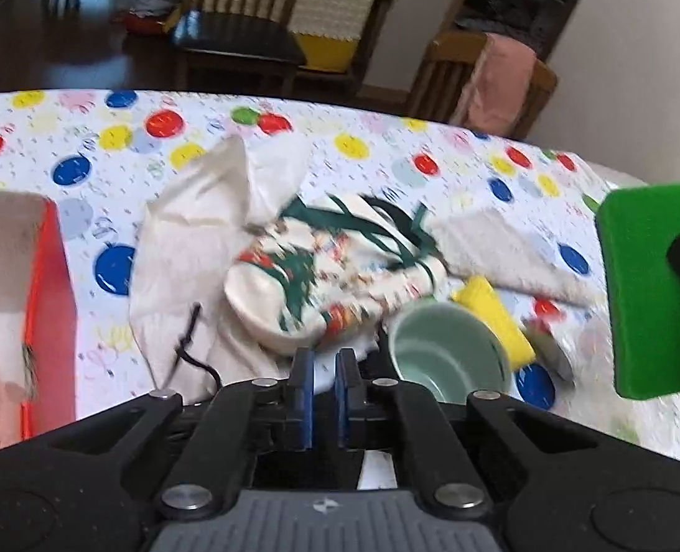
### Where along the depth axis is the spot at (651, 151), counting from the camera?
Maybe 86.8 cm.

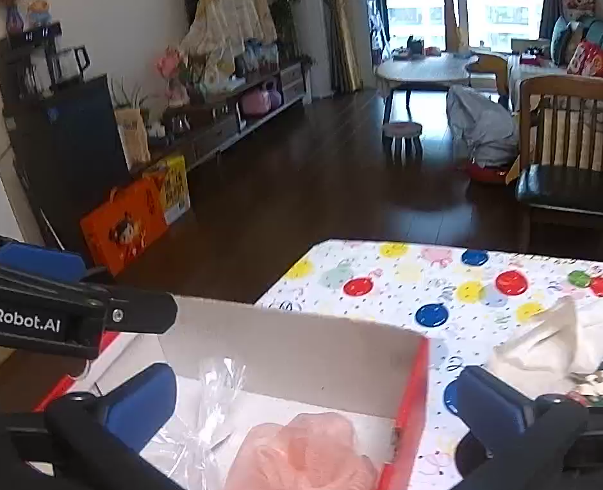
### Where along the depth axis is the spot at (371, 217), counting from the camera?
Maybe 234.8 cm.

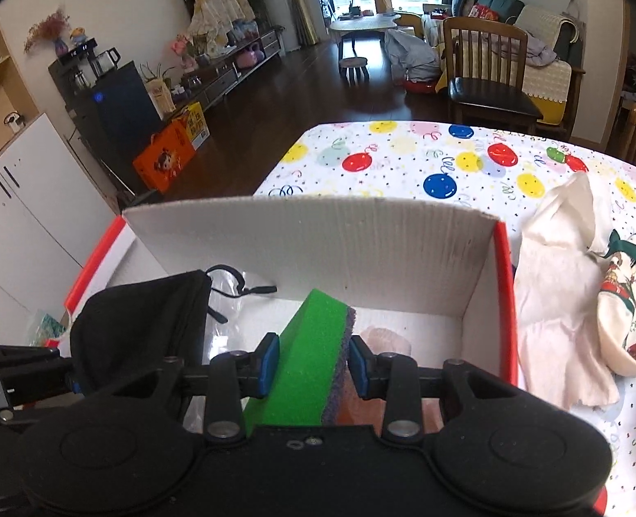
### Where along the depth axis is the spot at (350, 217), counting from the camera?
Maybe 18.1 cm.

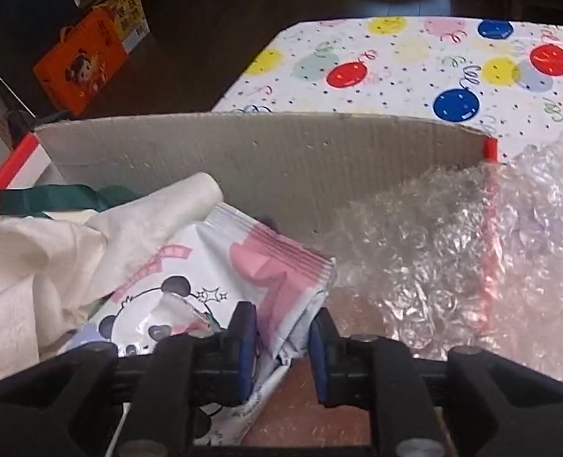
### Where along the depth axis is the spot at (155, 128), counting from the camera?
Maybe 25.6 cm.

